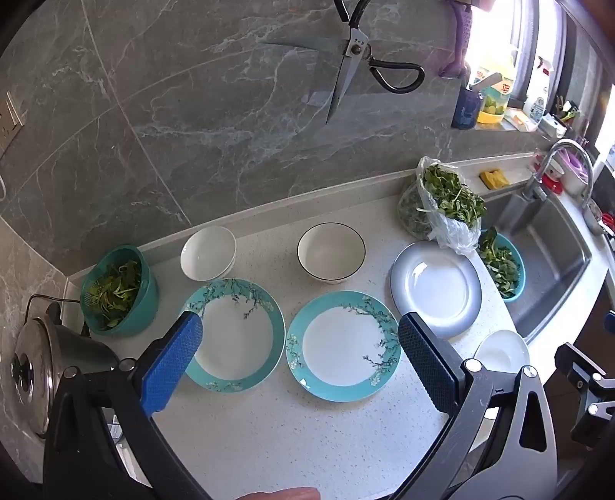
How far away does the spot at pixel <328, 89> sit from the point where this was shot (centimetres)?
30 cm
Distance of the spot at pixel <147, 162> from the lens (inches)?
12 in
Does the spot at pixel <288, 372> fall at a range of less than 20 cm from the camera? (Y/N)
N
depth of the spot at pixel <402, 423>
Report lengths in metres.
0.28 m
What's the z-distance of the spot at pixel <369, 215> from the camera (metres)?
0.50 m
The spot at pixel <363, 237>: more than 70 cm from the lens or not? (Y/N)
N
